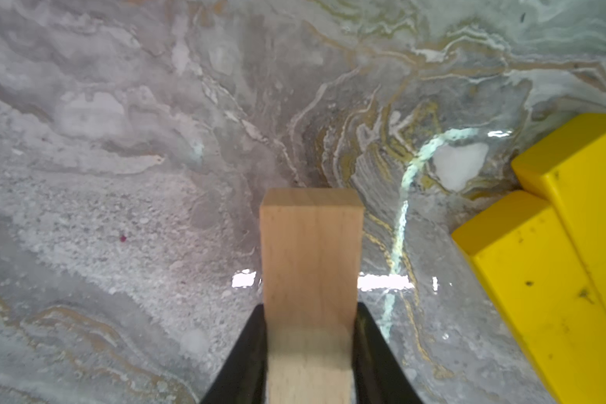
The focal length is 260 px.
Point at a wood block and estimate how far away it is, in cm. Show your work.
Pixel: (309, 219)
Endpoints: (263, 296), (356, 296)
Size in pixels = 356 − 263 = 93 px
True size ≈ 2.8 cm
Depth = focal length × true size / size in pixels = 260 × 2.8 / 93 = 7.8 cm
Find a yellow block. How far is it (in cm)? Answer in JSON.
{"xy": [513, 242], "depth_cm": 8.6}
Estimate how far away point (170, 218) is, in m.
0.10
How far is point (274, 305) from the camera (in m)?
0.08
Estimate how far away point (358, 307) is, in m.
0.09
